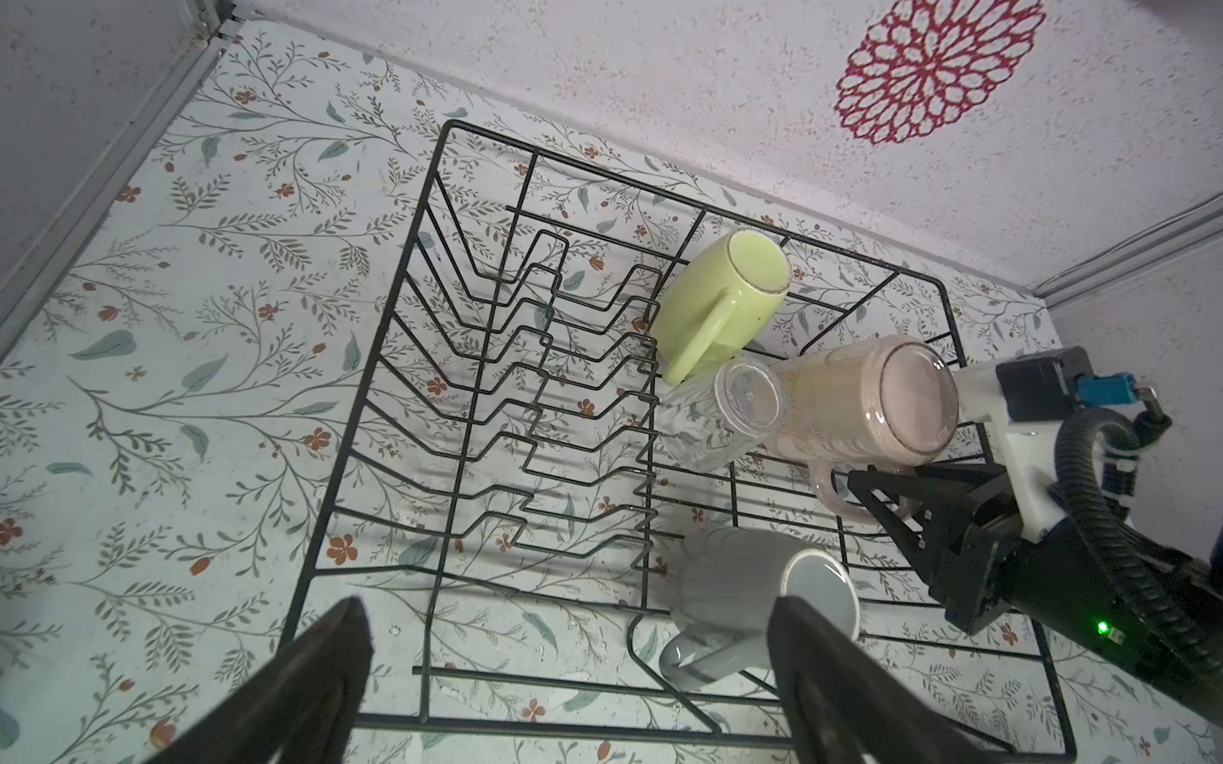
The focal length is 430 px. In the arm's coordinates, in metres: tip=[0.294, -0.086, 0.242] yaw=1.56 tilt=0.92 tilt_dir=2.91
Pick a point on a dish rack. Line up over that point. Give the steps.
Dish rack: at (507, 510)
Spot straight below the gripper: (490, 595)
Error right in the picture ~ 0.007 m
Error up in the picture ~ 0.054 m
Picture right, in the arm's axes = (cos(yaw), sin(yaw)) = (cos(1.56), sin(1.56)) = (0.011, 1.000)
Picture up, in the arm's axes = (-sin(yaw), cos(yaw)) = (-1.000, 0.011)
Move = error right * picture right + error up * picture up = 0.007 * (0.011, 1.000) + 0.054 * (-1.000, 0.011) = (-0.054, 0.008) m
Target = tip + move = (0.294, -0.086) + (-0.054, 0.008) = (0.240, -0.078) m
Distance to move = sqrt((-0.054)**2 + 0.008**2) = 0.055 m
Lined up before the move (within 0.02 m)? 0.055 >= 0.02, so no
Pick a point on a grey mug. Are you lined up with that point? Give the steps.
Grey mug: at (741, 566)
Spot straight below the gripper: (490, 595)
Error right in the picture ~ 0.139 m
Error up in the picture ~ 0.015 m
Picture right, in the arm's axes = (cos(yaw), sin(yaw)) = (cos(1.56), sin(1.56)) = (0.011, 1.000)
Picture up, in the arm's axes = (-sin(yaw), cos(yaw)) = (-1.000, 0.011)
Move = error right * picture right + error up * picture up = 0.139 * (0.011, 1.000) + 0.015 * (-1.000, 0.011) = (-0.013, 0.139) m
Target = tip + move = (0.294, -0.086) + (-0.013, 0.139) = (0.281, 0.053) m
Distance to move = sqrt((-0.013)**2 + 0.139**2) = 0.140 m
Lined up (within 0.02 m)? 0.140 >= 0.02, so no
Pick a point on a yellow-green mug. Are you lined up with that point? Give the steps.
Yellow-green mug: at (723, 295)
Spot straight below the gripper: (490, 595)
Error right in the picture ~ 0.141 m
Error up in the picture ~ 0.185 m
Picture right, in the arm's axes = (cos(yaw), sin(yaw)) = (cos(1.56), sin(1.56)) = (0.011, 1.000)
Picture up, in the arm's axes = (-sin(yaw), cos(yaw)) = (-1.000, 0.011)
Move = error right * picture right + error up * picture up = 0.141 * (0.011, 1.000) + 0.185 * (-1.000, 0.011) = (-0.183, 0.143) m
Target = tip + move = (0.294, -0.086) + (-0.183, 0.143) = (0.111, 0.057) m
Distance to move = sqrt((-0.183)**2 + 0.143**2) = 0.232 m
Lined up (within 0.02 m)? 0.232 >= 0.02, so no
